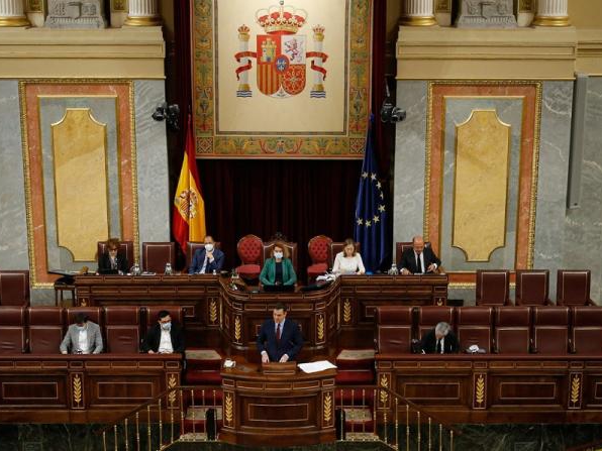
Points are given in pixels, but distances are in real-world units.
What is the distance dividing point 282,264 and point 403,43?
324cm

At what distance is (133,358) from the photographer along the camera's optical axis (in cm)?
944

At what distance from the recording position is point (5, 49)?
11.7m

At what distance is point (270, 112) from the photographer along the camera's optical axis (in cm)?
1260

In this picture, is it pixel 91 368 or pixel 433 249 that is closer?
pixel 91 368

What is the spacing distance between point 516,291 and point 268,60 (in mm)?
4323

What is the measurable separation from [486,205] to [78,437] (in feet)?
19.2

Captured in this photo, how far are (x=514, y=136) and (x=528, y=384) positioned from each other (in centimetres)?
371

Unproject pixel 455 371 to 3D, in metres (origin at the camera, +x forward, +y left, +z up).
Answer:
(9.53, -1.53, -1.45)

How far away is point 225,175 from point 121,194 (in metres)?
1.47

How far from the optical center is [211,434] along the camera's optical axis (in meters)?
9.06

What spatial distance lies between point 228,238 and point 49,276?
2.41 metres

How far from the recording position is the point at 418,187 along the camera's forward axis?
40.0 feet

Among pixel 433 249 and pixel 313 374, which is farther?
pixel 433 249

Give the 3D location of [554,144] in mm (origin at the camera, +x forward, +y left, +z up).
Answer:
(12106, -3178, 1015)

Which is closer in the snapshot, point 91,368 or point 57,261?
point 91,368

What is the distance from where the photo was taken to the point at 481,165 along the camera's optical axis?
39.9 ft

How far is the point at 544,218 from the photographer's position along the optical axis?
12261 mm

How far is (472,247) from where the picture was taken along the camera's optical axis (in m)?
12.3

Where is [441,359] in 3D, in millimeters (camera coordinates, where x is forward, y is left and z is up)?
(9487, -1390, -1325)

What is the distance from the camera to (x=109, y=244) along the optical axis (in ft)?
37.6
